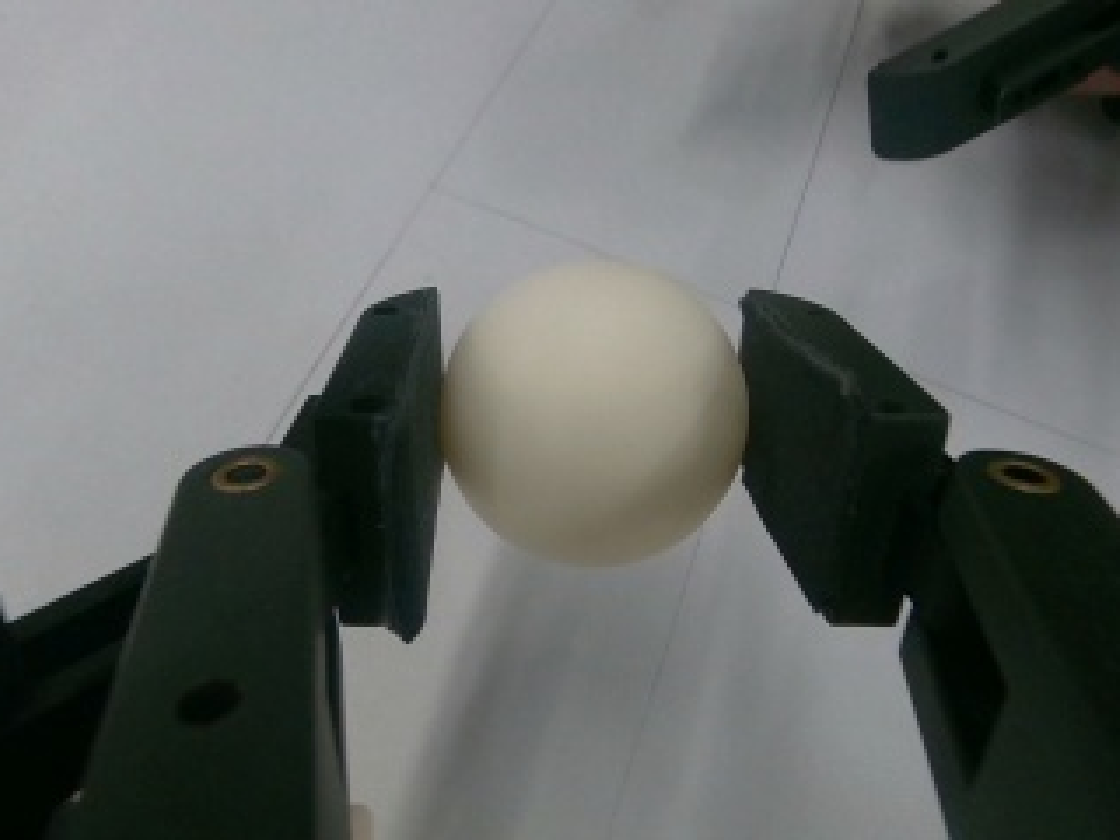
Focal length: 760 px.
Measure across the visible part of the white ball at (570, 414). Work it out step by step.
Real span ≈ 3.5 cm
Edges: (442, 414), (747, 414)
Span in the image = 747 - 442 = 305 px
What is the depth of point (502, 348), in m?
0.082
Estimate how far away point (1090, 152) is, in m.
0.236
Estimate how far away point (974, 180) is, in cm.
22.4
